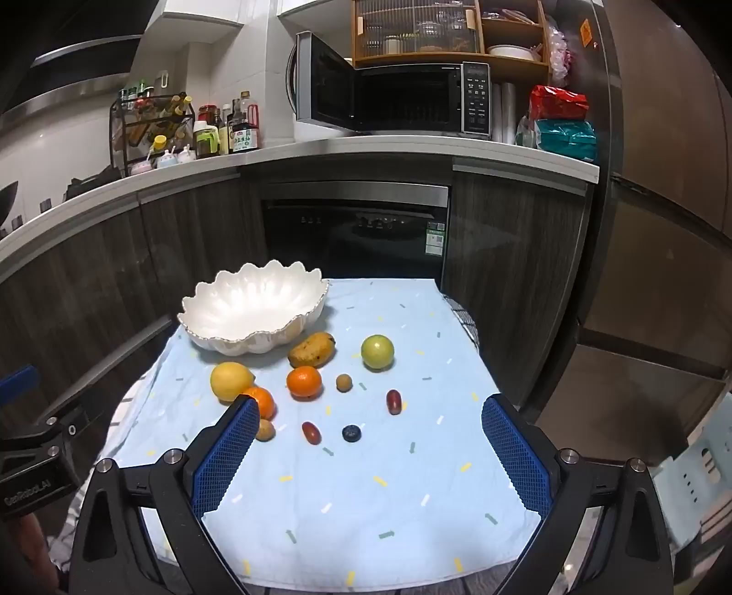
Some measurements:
I'm about to grab the green fruit located at x=377, y=350. How wide is it?
=> Just about 4.6 cm.
How far from the green fruit located at x=377, y=350 is the white scalloped ceramic bowl located at x=250, y=311?
=> About 30.3 cm apart.
